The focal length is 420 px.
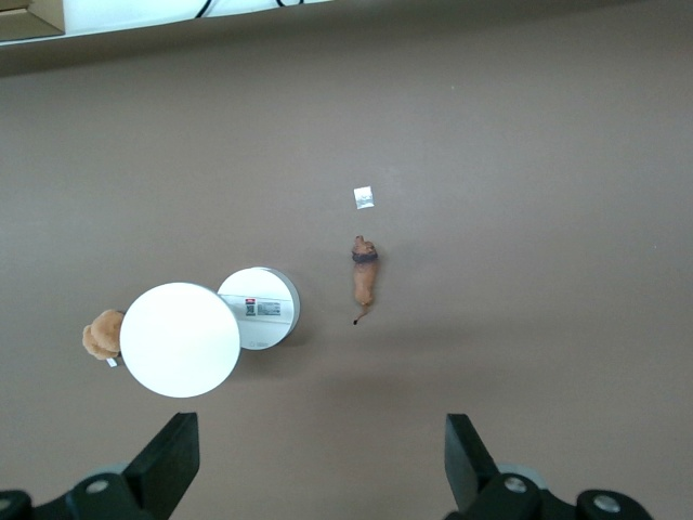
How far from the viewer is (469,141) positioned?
583 millimetres

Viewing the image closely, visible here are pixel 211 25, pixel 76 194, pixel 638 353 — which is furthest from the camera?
pixel 76 194

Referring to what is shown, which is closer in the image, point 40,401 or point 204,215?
point 204,215

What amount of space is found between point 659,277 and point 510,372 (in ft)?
0.777

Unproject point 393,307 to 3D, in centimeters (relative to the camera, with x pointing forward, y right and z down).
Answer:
(60.9, 6.3, 6.1)

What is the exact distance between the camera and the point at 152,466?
116 mm

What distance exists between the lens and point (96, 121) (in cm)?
64.6

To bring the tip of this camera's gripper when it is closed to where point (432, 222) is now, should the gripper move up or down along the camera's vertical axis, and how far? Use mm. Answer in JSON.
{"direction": "up", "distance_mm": 122}

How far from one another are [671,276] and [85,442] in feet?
3.015

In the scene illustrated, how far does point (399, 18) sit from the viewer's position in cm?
58.5

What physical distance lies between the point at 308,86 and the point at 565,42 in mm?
357

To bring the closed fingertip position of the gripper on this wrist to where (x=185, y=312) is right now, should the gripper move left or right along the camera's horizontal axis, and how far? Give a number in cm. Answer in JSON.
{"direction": "left", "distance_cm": 15.3}

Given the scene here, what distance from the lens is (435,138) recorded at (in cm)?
58.8

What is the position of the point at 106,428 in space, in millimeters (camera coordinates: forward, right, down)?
(674, -395, 265)

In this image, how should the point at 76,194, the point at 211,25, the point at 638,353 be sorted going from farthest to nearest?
1. the point at 76,194
2. the point at 211,25
3. the point at 638,353

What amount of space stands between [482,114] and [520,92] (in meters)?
0.058

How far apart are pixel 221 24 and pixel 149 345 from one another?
1.565ft

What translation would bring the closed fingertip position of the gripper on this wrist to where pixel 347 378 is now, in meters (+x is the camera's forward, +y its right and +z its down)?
(0.459, 0.006, 0.107)

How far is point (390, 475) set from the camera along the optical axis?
623mm

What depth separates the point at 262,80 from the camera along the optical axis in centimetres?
61.2

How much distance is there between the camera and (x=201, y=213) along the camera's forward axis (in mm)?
634

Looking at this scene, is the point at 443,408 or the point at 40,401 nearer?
the point at 443,408

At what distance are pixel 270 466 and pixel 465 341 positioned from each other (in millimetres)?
354

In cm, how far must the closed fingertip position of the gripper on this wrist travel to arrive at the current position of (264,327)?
45.0

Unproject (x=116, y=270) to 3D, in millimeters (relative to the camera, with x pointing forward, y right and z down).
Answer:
(656, -367, 9)

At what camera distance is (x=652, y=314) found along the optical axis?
0.568m
